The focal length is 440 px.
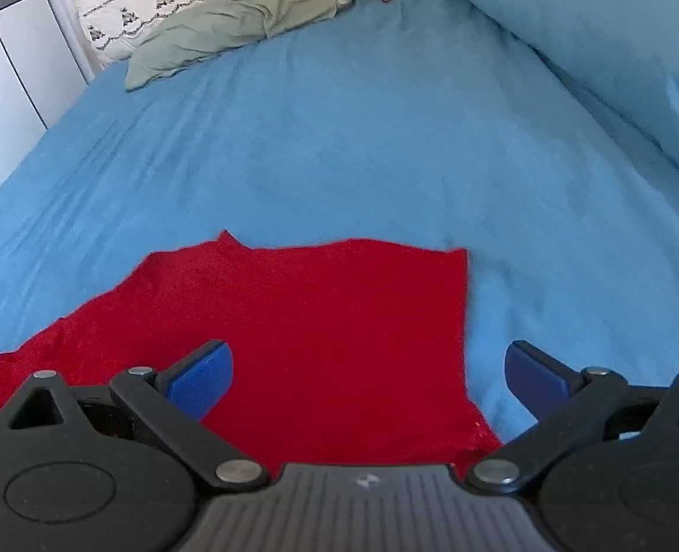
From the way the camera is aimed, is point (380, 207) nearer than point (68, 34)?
Yes

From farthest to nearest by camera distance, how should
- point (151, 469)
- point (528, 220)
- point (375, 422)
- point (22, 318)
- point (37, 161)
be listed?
point (37, 161) → point (22, 318) → point (528, 220) → point (375, 422) → point (151, 469)

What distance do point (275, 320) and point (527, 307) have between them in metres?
0.19

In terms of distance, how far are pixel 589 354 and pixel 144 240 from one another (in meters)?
0.49

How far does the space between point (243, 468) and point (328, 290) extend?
0.938 feet

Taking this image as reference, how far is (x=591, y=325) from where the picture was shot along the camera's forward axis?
0.26 m

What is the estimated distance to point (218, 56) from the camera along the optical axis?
96.2 cm

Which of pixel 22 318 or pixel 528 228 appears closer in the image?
pixel 528 228

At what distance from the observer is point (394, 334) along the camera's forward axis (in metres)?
0.30

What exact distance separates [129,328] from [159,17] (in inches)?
48.52

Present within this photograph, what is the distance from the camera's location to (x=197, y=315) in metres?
0.38

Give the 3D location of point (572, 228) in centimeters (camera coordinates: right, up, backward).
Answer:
(18.5, 3.7, -31.2)

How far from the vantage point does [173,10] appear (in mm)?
1148

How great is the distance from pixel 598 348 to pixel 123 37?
1556mm

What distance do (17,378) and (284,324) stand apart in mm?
329

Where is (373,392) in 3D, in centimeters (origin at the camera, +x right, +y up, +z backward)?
(2.1, -7.4, -27.1)

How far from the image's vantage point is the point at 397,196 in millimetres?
417

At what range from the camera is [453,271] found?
1.058 ft

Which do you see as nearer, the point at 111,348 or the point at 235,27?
the point at 111,348

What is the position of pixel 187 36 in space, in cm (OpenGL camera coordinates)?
(-40.4, 61.0, -96.3)

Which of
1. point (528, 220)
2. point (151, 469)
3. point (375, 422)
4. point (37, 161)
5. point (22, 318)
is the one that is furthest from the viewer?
point (37, 161)

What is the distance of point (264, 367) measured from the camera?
0.31m

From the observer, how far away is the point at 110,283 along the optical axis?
0.46 m
